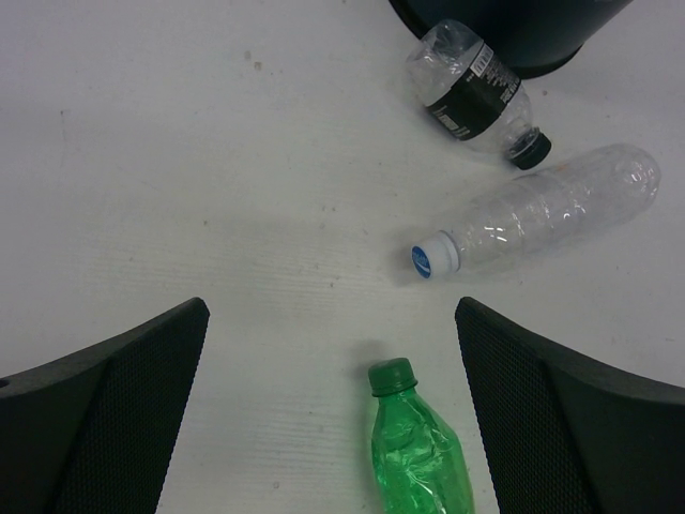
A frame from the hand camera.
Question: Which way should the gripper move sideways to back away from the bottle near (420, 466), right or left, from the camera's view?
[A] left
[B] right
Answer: [A]

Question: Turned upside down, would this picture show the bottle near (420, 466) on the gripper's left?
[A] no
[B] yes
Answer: [B]

